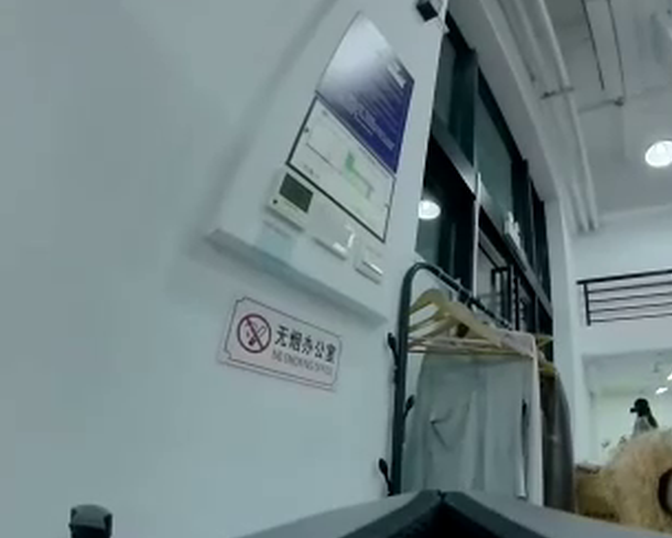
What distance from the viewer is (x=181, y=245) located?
1.693 feet

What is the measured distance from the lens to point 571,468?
814mm

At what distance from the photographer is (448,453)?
36.32 inches

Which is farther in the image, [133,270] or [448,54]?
[448,54]

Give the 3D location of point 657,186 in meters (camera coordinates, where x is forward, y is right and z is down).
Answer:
(3.871, 5.075, -1.671)

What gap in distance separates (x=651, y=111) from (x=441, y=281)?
4.920 metres

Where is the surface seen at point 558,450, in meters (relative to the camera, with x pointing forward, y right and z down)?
(0.843, 0.732, 0.613)

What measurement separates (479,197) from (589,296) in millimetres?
3813

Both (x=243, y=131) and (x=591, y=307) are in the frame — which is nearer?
(x=243, y=131)

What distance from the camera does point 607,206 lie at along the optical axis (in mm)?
4652

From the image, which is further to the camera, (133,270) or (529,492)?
(529,492)

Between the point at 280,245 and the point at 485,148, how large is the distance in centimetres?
319.9

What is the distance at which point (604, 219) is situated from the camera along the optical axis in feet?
15.196

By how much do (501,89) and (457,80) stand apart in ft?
2.541

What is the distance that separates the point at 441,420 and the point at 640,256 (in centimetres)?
533.3

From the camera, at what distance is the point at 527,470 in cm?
70.8

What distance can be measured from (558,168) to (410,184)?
4.308m

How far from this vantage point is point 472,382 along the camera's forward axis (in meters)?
0.965

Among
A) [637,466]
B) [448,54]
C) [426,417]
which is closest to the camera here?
[637,466]

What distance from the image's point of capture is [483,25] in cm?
272.2

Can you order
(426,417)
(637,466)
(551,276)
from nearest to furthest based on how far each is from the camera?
1. (637,466)
2. (426,417)
3. (551,276)

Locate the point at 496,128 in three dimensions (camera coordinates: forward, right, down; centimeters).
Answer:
(350.6, 175.0, -170.0)

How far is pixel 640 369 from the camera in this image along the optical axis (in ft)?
12.677
